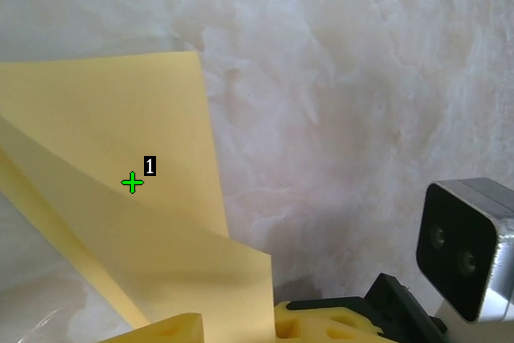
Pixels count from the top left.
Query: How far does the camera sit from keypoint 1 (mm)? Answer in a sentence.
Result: Seen from the camera, keypoint 1 lies at a depth of 117 mm.
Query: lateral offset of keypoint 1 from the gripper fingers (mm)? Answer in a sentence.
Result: Measured left/right from the fingertips, keypoint 1 sits 40 mm left.
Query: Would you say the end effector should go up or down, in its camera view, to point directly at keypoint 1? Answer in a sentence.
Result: In this camera frame, the fingers aim at keypoint 1 once they move up.
